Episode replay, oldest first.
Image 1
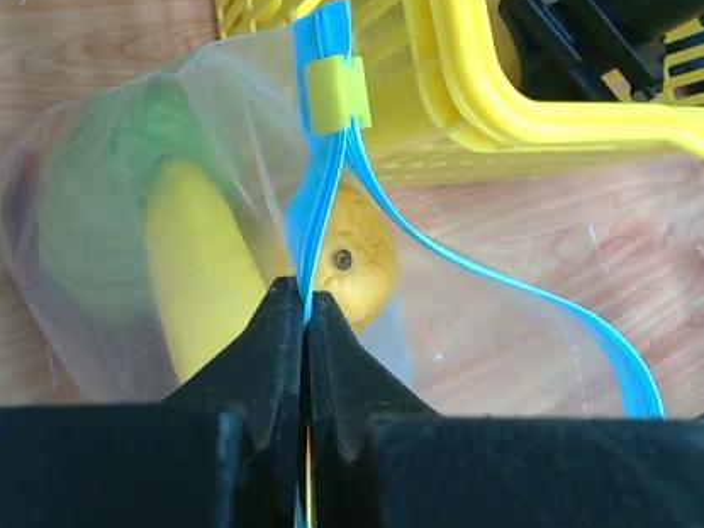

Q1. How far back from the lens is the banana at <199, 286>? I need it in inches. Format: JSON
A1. {"estimate_in": 7.8}

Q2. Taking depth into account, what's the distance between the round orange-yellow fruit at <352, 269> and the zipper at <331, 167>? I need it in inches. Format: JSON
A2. {"estimate_in": 4.0}

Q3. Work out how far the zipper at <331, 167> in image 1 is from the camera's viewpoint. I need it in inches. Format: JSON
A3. {"estimate_in": 5.0}

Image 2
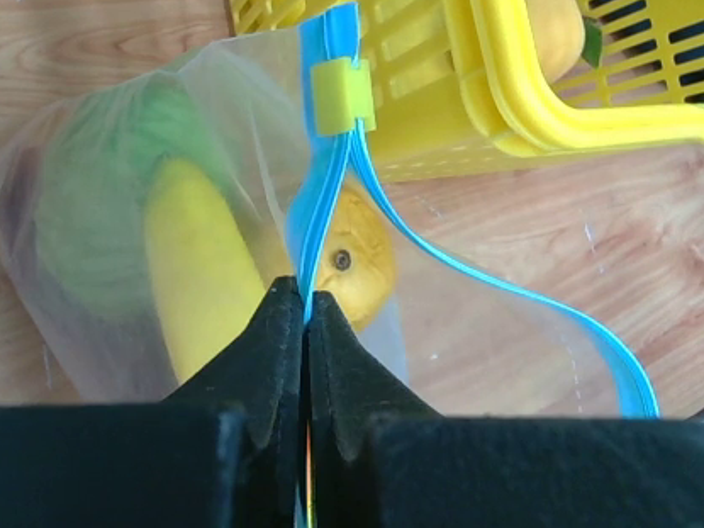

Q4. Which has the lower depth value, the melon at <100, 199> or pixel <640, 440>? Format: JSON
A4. {"estimate": "pixel <640, 440>"}

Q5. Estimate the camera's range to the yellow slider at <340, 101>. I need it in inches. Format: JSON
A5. {"estimate_in": 4.8}

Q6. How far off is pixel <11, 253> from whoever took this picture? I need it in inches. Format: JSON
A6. {"estimate_in": 11.8}

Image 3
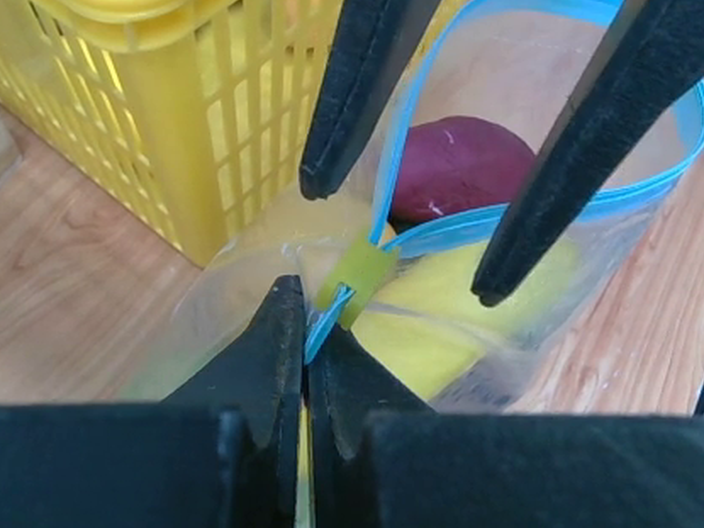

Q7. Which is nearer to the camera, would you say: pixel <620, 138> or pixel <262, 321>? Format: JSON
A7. {"estimate": "pixel <620, 138>"}

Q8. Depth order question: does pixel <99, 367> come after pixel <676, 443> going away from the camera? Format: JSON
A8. {"estimate": true}

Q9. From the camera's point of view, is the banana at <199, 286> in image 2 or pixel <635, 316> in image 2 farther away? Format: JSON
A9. {"estimate": "pixel <635, 316> in image 2"}

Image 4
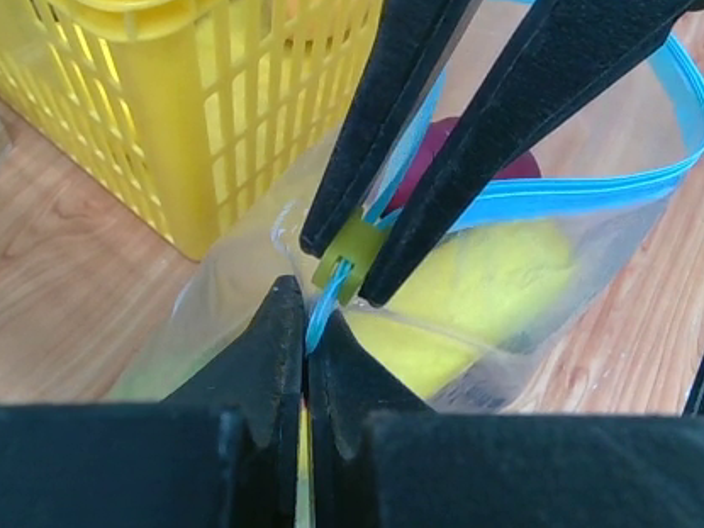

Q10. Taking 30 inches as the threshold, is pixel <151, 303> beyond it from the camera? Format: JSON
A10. {"estimate": false}

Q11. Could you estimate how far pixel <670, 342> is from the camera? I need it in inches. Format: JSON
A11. {"estimate_in": 15.9}

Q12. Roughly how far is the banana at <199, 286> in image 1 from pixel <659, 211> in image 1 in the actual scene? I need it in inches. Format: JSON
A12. {"estimate_in": 20.5}

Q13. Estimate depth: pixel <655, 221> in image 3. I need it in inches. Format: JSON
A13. {"estimate_in": 17.5}

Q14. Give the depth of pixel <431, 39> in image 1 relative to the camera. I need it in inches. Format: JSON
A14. {"estimate_in": 7.3}

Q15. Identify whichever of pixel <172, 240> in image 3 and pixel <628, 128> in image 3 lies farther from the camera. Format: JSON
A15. {"estimate": "pixel <172, 240> in image 3"}

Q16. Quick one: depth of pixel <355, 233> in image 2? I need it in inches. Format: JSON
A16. {"estimate_in": 9.0}

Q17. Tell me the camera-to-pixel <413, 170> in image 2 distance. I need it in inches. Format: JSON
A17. {"estimate_in": 13.2}

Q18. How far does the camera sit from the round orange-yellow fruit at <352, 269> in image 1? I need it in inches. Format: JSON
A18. {"estimate_in": 8.8}

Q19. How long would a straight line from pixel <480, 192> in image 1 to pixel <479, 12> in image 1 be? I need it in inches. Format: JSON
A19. {"estimate_in": 12.9}

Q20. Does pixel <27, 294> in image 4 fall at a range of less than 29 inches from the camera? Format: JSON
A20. {"estimate": true}

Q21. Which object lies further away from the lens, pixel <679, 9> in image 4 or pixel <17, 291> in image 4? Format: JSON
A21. {"estimate": "pixel <17, 291> in image 4"}

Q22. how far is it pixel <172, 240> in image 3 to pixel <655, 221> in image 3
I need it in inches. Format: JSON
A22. {"estimate_in": 12.2}

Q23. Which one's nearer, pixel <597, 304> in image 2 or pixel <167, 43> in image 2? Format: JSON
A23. {"estimate": "pixel <167, 43> in image 2"}

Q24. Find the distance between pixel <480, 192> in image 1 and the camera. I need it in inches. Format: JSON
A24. {"estimate_in": 19.6}

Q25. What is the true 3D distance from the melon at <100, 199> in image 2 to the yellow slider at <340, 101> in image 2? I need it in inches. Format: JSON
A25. {"estimate_in": 5.5}

